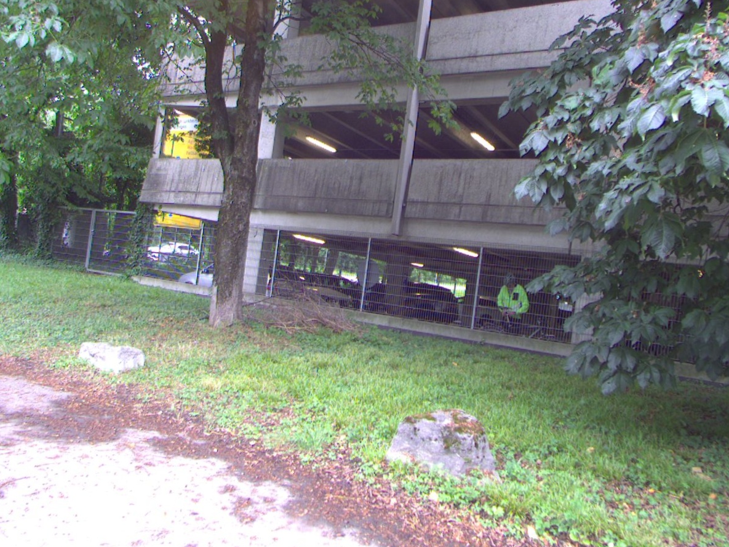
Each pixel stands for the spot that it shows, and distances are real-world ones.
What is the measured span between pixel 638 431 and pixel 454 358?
330 cm

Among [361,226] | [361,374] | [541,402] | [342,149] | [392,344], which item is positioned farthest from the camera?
[342,149]

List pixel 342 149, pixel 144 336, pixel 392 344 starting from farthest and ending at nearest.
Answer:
pixel 342 149 > pixel 392 344 > pixel 144 336

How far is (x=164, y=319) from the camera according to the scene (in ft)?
32.0

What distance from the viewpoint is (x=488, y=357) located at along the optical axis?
9133 millimetres

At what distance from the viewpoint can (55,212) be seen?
1892 centimetres

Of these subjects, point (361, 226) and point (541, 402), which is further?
point (361, 226)

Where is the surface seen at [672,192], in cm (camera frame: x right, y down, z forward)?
(167, -42, 334)

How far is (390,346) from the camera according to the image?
869cm

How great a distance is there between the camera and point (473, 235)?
11925 millimetres

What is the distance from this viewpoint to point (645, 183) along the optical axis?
3445 mm

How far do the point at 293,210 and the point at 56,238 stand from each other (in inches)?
370

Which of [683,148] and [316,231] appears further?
[316,231]

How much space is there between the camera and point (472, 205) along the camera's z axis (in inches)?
465

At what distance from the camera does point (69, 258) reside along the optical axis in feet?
72.2

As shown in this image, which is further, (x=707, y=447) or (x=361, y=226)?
(x=361, y=226)

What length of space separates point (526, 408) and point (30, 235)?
20.7 meters

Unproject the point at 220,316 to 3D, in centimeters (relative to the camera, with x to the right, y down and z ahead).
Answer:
(-209, 60, 877)

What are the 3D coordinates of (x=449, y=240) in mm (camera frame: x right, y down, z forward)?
(1686, -624, 12154)

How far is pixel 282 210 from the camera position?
14.2 meters

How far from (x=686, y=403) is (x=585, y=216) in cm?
334

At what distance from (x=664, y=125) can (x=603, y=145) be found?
146 cm

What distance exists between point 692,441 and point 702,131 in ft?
11.5
